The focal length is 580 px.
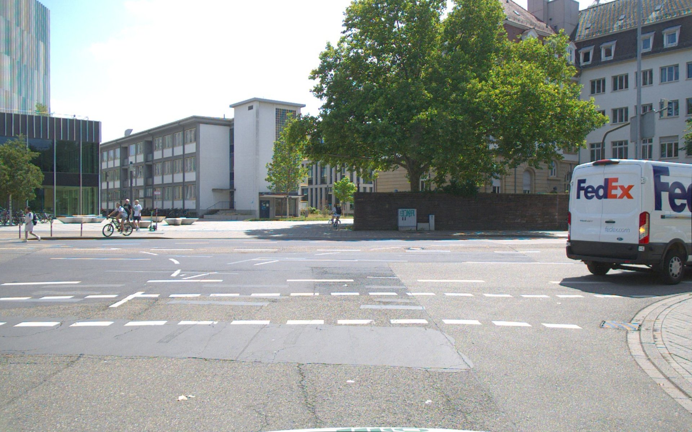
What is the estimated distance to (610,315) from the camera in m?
8.86

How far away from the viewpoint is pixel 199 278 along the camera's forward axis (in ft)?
40.5

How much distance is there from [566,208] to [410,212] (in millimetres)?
23850

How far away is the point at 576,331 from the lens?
7608 millimetres

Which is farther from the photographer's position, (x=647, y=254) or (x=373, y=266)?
(x=373, y=266)

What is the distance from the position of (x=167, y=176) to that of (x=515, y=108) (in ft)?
178

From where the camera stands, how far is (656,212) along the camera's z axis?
38.9 ft

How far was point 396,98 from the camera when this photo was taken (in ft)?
116

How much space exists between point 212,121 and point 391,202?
38.0 meters

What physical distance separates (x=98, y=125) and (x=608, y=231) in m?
60.9

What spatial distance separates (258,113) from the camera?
65464mm

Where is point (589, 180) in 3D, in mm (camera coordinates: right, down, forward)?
(5213, -678, 12786)

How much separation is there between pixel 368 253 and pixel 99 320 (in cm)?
1110

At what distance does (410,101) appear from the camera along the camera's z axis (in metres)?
34.2

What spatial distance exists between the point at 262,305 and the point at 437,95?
92.6 ft

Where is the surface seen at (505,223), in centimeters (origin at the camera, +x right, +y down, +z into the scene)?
(1015, 66, 3832)

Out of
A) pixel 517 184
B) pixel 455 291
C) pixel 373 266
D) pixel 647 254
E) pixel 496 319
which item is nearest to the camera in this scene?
pixel 496 319

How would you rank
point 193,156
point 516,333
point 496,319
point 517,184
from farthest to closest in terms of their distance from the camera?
point 193,156
point 517,184
point 496,319
point 516,333

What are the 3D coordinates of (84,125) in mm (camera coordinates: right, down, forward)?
(-28416, -8880, 61861)

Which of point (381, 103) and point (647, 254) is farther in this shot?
point (381, 103)

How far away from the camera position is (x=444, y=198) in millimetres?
37758

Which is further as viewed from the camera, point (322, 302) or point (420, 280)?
point (420, 280)

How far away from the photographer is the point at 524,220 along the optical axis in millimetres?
38521
